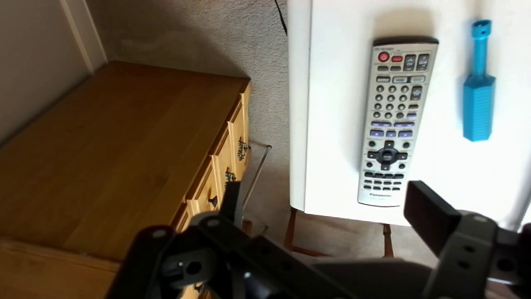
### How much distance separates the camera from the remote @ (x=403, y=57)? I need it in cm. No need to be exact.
approximately 25 cm

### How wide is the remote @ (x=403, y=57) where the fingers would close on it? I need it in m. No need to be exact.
approximately 0.05 m

